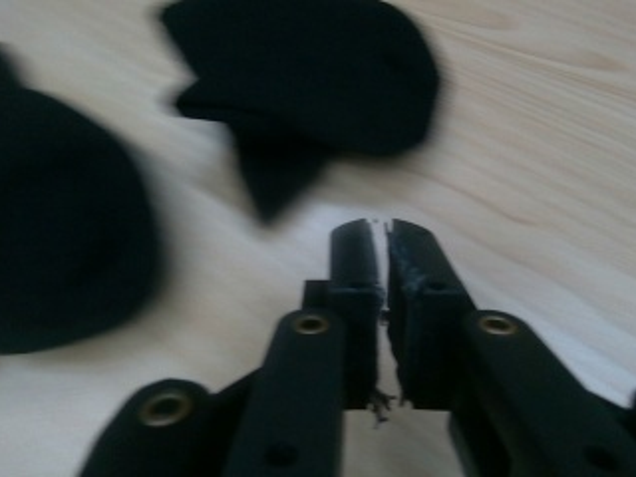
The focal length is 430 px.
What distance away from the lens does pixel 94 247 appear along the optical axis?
0.488ft

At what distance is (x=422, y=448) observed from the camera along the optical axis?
0.122 metres

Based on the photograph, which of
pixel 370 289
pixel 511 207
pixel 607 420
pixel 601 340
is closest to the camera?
pixel 607 420

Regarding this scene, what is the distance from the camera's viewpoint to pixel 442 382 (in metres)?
0.079

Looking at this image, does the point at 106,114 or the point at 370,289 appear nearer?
the point at 370,289

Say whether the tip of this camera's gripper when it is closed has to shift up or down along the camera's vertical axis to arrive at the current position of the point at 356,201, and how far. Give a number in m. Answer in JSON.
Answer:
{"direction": "up", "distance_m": 0.020}

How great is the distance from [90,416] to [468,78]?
0.615 feet

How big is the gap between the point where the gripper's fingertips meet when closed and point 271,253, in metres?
0.049

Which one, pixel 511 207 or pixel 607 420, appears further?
pixel 511 207

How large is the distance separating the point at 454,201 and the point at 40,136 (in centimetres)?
16.0

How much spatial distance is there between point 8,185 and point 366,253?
14.2cm

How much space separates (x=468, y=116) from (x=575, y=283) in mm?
77

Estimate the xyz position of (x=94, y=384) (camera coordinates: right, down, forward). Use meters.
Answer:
(-0.068, 0.045, 0.134)

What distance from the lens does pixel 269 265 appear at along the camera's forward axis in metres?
0.149

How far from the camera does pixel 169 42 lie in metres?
0.197

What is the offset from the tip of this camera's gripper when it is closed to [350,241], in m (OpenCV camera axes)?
(-0.006, -0.006, -0.018)

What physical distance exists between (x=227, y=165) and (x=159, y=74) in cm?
6.0

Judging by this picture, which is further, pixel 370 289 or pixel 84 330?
pixel 84 330

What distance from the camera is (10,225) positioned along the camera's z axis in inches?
6.00

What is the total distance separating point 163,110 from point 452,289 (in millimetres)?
151

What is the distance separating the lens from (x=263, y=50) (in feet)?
0.590

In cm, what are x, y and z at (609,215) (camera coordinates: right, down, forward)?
(10.6, -0.8, 15.2)

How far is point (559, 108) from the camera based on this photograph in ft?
0.572

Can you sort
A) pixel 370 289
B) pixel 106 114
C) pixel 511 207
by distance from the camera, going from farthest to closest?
pixel 106 114 > pixel 511 207 > pixel 370 289

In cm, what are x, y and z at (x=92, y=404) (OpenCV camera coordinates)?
(-6.8, 5.0, 13.2)

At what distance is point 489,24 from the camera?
197mm

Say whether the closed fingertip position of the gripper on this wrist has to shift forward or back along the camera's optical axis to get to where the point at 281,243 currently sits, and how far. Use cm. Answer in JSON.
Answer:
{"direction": "forward", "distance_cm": 4.1}
